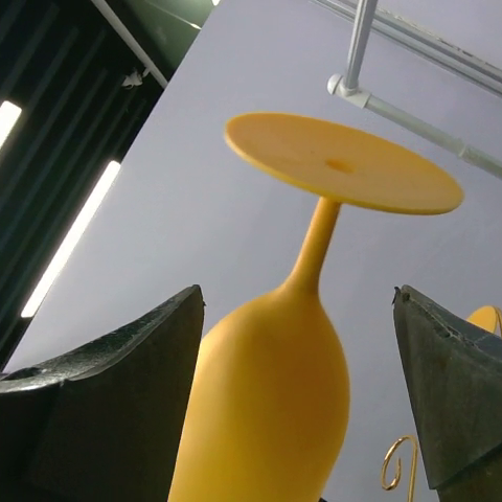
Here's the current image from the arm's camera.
Query: I need the distance from the fingertips to the stem at [305, 274]. [cm] Roughly is fine. Tell me briefly.
Result: About 1 cm.
